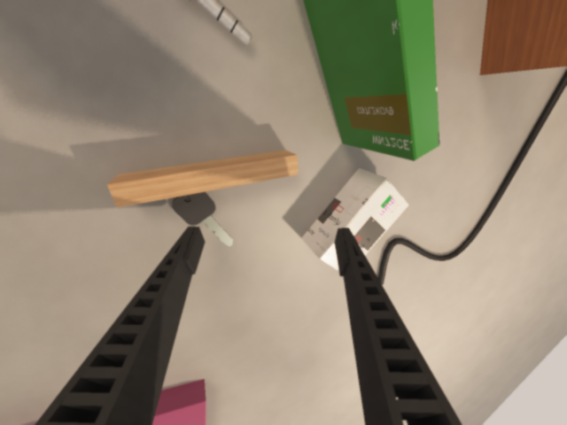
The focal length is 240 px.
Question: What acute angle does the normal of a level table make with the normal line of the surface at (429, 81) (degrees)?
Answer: 0 deg

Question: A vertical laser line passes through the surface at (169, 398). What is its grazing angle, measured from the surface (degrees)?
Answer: 0 deg

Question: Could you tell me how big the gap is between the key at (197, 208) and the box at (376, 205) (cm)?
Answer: 5.5 cm

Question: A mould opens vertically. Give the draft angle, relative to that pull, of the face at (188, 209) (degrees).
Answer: 90 deg

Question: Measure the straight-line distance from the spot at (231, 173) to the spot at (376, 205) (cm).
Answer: 10.1 cm

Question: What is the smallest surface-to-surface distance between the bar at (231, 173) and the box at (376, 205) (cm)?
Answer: 4.8 cm

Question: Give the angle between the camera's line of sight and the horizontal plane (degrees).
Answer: 59 deg

